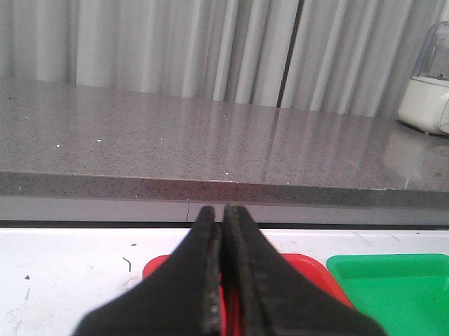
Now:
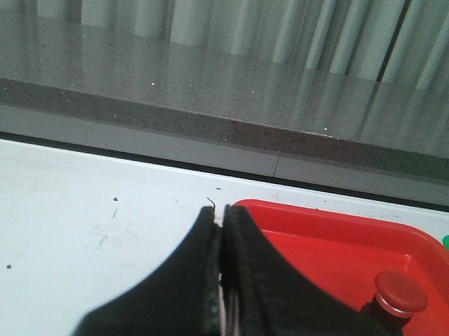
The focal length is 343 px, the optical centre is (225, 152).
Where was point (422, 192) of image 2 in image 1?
[313, 216]
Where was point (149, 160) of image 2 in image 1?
[61, 225]
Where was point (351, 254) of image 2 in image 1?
hidden
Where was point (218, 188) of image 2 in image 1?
[134, 244]
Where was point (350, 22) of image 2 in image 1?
[247, 57]
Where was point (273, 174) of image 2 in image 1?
[187, 219]
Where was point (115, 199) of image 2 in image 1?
[27, 277]
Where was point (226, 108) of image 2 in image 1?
[134, 164]
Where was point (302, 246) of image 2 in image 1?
hidden
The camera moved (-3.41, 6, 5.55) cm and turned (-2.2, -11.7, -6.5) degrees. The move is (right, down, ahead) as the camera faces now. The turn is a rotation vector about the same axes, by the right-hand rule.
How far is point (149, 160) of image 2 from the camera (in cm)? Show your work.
Match in image 1: (61, 225)
Lens distortion: small
With the camera's turn undone = (61, 225) rotated by (2.2, 11.7, 6.5) degrees = (135, 193)
Parallax in y = 193 − 160 = 33 px
Pixels from centre = 193 − 152 = 41 px
Depth = (focal length × move down − pixels from centre × move ahead) ÷ parallax = (343 × 6 − 41 × 5.55) ÷ 33 = (2058 − 227.55) ÷ 33 = 1830.45 ÷ 33 = 55.5 cm
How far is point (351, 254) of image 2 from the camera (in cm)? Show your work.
Match in image 1: hidden, so can't triangulate
Depth by eye ≈ 42.1 cm
